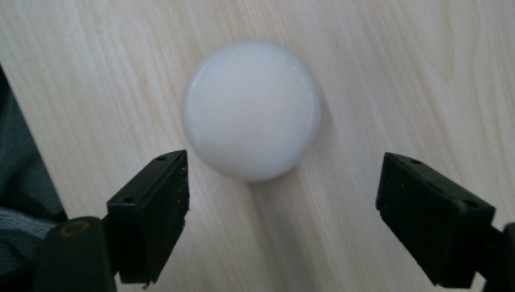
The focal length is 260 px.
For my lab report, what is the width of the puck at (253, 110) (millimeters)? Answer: 60 millimeters
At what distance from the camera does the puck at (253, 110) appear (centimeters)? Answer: 11.7 centimeters
